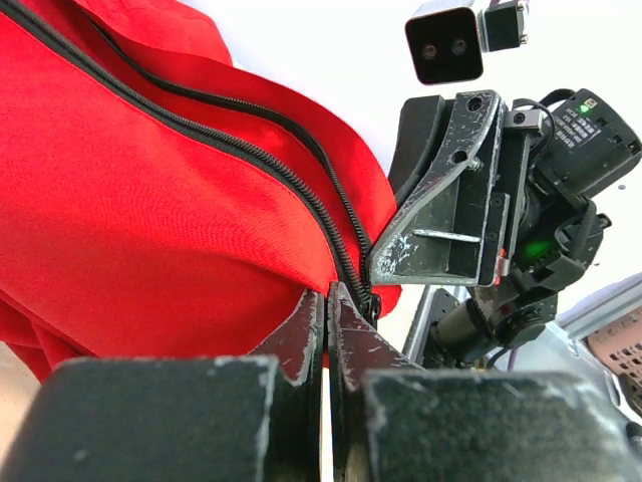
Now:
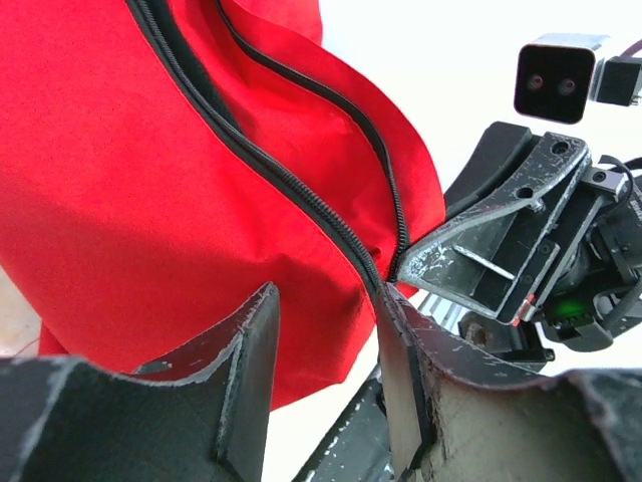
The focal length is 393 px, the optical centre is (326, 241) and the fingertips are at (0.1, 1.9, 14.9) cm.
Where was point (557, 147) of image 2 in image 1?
[472, 104]
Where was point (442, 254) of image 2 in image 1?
[406, 243]
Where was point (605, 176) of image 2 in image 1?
[524, 116]
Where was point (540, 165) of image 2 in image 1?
[463, 126]
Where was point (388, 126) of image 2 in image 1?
[321, 127]
